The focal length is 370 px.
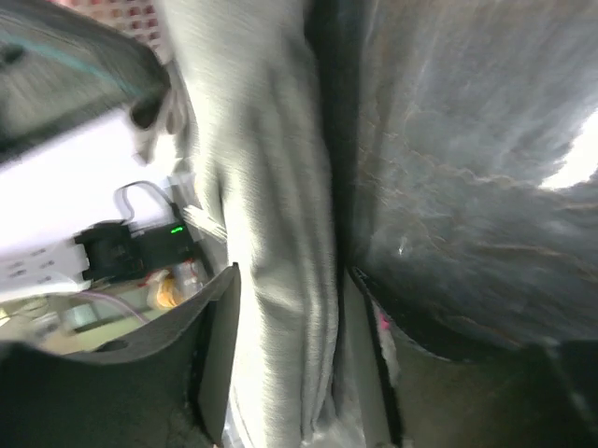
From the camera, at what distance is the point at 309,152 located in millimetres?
129

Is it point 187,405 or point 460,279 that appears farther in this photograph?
point 460,279

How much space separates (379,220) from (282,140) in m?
0.044

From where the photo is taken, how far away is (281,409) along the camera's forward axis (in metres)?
0.172

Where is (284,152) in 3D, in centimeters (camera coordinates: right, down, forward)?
(-0.4, -2.5, 12.8)

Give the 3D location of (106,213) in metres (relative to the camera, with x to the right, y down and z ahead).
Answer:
(-0.430, -0.026, 0.816)

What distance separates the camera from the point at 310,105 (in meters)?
0.126

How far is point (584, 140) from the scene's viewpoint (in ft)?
0.213

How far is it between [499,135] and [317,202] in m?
0.067

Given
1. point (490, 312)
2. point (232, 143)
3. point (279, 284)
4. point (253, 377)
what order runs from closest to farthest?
point (490, 312), point (232, 143), point (279, 284), point (253, 377)

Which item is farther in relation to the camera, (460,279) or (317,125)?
(317,125)

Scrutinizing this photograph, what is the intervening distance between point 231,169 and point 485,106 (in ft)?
0.271

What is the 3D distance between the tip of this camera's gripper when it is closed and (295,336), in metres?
0.028

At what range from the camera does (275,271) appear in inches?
5.70

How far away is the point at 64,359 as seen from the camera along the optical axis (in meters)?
0.042

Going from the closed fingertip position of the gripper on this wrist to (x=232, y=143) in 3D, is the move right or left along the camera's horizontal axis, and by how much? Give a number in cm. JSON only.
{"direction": "left", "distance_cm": 2.1}

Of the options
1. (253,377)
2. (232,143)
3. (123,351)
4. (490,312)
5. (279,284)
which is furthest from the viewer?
(253,377)

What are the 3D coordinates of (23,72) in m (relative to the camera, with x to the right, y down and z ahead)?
(-0.079, -0.044, 0.105)

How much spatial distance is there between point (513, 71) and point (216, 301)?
91 mm

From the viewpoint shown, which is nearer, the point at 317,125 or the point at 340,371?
the point at 317,125

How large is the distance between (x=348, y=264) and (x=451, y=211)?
0.061m

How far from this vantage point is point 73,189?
2.439 ft

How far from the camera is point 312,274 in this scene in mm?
146

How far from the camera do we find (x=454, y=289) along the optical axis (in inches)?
4.03

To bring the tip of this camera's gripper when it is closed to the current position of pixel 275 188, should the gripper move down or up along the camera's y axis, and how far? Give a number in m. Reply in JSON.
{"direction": "up", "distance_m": 0.034}

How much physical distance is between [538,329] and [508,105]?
0.164 feet

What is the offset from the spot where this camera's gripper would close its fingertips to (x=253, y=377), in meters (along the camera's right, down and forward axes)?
(-0.019, 0.053, 0.026)
